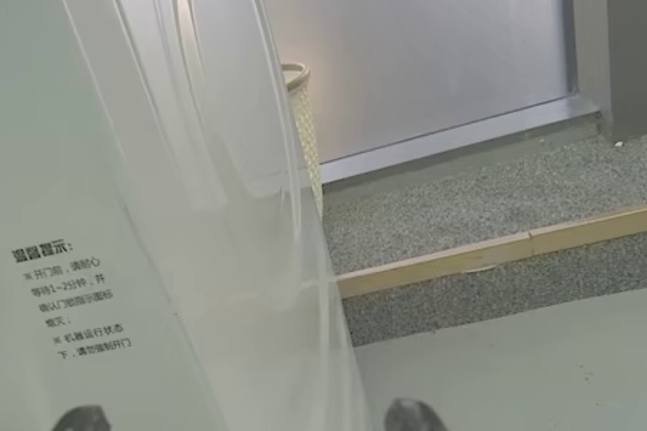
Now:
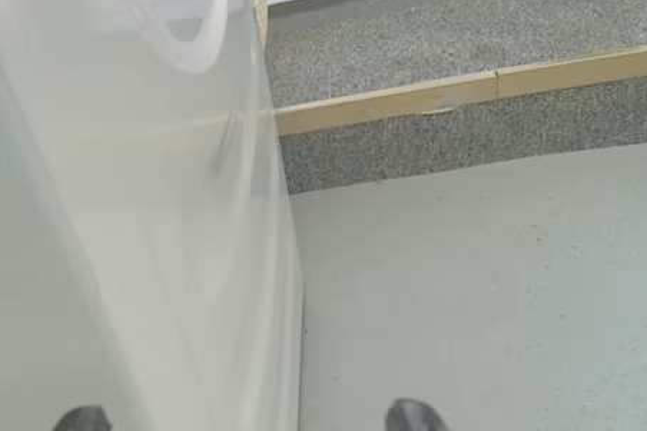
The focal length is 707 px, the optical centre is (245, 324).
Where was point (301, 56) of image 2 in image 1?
[353, 226]
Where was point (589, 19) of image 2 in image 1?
[609, 178]
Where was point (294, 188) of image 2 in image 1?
[357, 341]
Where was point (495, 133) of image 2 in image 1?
[537, 283]
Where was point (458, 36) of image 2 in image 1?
[493, 200]
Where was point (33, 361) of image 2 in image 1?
out of view
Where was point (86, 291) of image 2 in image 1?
out of view
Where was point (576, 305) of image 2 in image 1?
out of view
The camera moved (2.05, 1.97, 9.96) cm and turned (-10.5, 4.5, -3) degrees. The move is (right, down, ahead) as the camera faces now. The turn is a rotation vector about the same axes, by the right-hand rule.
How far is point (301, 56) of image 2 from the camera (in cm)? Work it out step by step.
Same point in image 1: (353, 226)
Lens distortion: small
With the camera's turn undone = (353, 226) rotated by (10.5, -4.5, 3) degrees = (309, 95)
Parallax in y = 95 - 56 = 39 px
Pixels from centre = 95 - 324 = -229 px
Depth = (focal length × move down - pixels from centre × move ahead) / parallax = (707 × 1.97 - (-229) × 9.96) / 39 = (1392.79 - (-2280.84)) / 39 = 3673.63 / 39 = 94.2 cm
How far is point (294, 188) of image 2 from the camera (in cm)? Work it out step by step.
Same point in image 1: (357, 341)
Lens distortion: small
With the camera's turn undone = (357, 341) rotated by (10.5, -4.5, 3) degrees = (304, 215)
Parallax in y = 215 - 188 = 27 px
Pixels from centre = 215 - 324 = -109 px
Depth = (focal length × move down - pixels from centre × move ahead) / parallax = (707 × 1.97 - (-109) × 9.96) / 27 = (1392.79 - (-1085.64)) / 27 = 2478.43 / 27 = 91.8 cm
